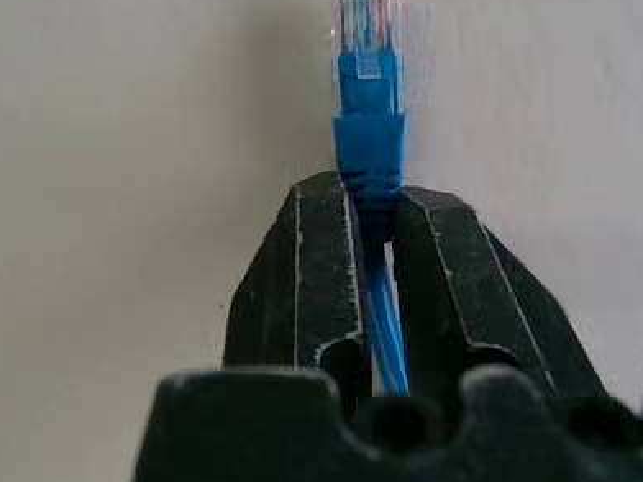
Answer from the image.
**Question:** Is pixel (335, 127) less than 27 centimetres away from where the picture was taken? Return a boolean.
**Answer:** True

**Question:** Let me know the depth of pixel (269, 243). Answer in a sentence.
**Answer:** Pixel (269, 243) sits 9.0 centimetres from the camera.

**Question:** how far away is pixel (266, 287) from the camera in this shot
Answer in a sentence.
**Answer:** The depth of pixel (266, 287) is 7.4 centimetres.

